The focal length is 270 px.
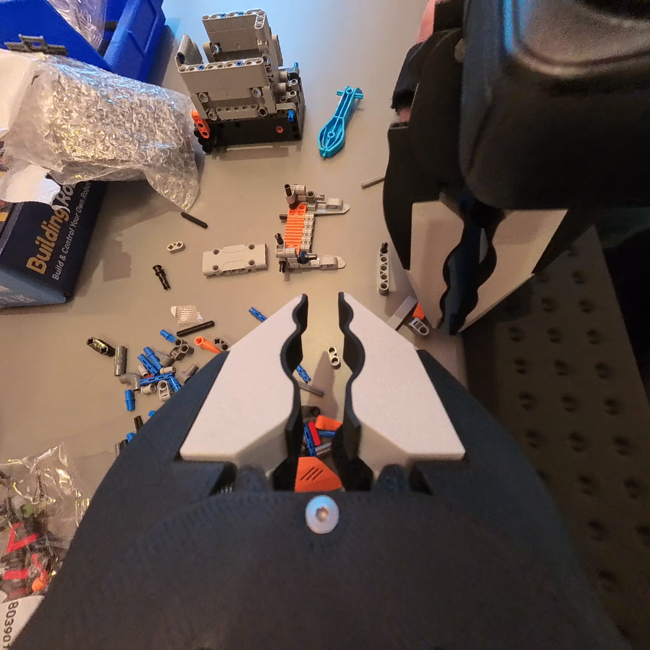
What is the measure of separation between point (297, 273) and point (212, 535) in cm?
20.5

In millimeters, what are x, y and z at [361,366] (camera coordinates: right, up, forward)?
(12, -14, 89)

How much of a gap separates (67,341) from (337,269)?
0.791ft

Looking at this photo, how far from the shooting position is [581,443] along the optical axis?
6.21 inches

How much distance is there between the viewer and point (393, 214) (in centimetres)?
13.7

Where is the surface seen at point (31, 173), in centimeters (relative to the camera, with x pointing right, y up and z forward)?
(-21.1, 10.9, 19.6)

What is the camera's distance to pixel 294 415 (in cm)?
7.2

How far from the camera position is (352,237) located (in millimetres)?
241

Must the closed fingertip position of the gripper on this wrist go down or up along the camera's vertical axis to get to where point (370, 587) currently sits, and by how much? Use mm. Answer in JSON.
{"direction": "down", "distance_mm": 55}

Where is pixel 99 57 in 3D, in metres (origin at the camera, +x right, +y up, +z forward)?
(-0.214, 0.253, 0.258)

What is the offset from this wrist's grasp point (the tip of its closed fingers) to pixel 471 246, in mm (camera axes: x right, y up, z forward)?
(111, 44, 55)

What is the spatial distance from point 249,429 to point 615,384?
220 mm

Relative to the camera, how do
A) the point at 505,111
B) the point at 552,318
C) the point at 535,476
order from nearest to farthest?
1. the point at 505,111
2. the point at 535,476
3. the point at 552,318

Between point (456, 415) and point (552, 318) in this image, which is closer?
point (456, 415)

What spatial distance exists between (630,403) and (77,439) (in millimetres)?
375

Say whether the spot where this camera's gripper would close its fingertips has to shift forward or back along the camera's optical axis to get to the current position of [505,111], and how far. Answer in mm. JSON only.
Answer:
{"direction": "back", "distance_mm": 114}

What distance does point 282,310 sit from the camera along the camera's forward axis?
11.7cm

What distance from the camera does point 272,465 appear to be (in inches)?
2.82

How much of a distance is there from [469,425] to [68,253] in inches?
13.04

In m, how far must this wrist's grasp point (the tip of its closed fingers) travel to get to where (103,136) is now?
0.240

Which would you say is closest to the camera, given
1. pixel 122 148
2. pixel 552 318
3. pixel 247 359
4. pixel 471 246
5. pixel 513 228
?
pixel 247 359

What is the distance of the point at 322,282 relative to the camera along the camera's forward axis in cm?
23.0

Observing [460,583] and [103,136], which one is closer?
[460,583]

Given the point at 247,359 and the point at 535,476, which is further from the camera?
the point at 247,359

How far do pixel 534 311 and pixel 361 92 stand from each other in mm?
271

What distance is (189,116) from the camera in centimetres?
26.7

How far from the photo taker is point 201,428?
69 mm
